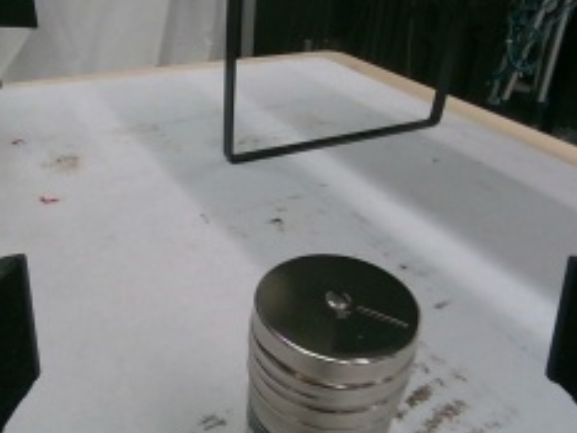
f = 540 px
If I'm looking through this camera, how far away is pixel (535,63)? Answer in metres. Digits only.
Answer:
2.253
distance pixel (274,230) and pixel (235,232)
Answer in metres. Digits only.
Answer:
0.023
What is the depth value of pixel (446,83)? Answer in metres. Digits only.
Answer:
0.462
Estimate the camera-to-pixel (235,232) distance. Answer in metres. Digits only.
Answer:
0.302
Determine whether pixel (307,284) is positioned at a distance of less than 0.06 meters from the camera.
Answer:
No.
